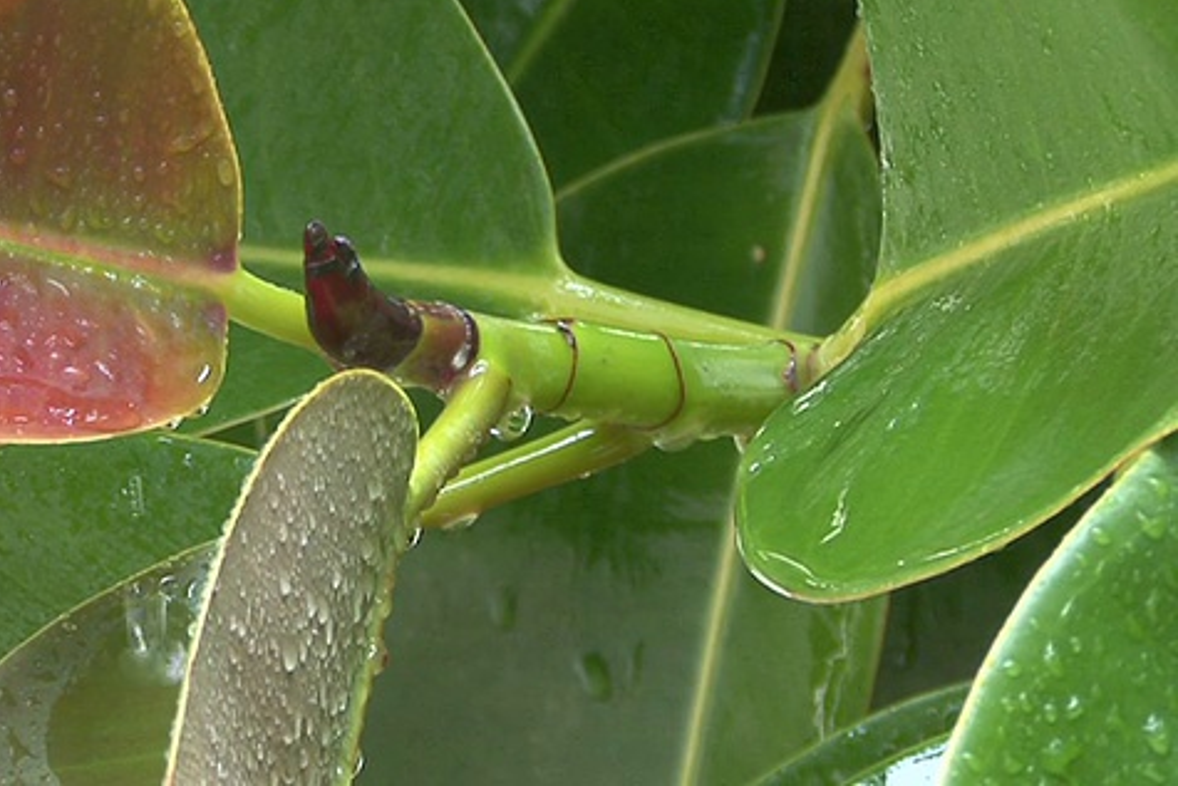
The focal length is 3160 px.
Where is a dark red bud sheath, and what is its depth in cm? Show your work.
Location: (353, 306)
Edge pixels: (303, 234), (395, 365)
Span in pixels = √((395 − 303)² + (365 − 234)²) = 160 px
Real span ≈ 2.3 cm
Distance from the camera = focal length × real span ÷ span in pixels = 3160 × 2.3 ÷ 160 = 45.4 cm
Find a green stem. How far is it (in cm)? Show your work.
Location: (643, 378)
Edge pixels: (479, 355), (794, 393)
Span in pixels = √((794 − 479)² + (393 − 355)²) = 317 px
Real span ≈ 5.0 cm
Distance from the camera = focal length × real span ÷ span in pixels = 3160 × 5.0 ÷ 317 = 49.8 cm
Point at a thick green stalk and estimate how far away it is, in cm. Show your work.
Location: (534, 469)
Edge pixels: (425, 512), (648, 432)
Span in pixels = √((648 − 425)² + (512 − 432)²) = 237 px
Real span ≈ 3.9 cm
Distance from the camera = focal length × real span ÷ span in pixels = 3160 × 3.9 ÷ 237 = 52.0 cm
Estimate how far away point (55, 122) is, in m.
0.47
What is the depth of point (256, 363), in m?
0.58
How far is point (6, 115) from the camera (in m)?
0.47
